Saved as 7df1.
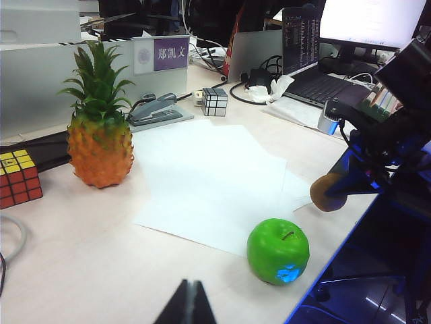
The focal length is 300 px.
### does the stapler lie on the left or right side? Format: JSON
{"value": "left"}

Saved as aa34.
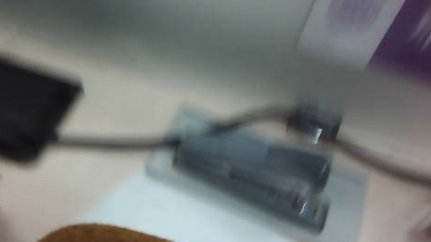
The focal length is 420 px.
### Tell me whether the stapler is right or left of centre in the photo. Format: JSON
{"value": "right"}

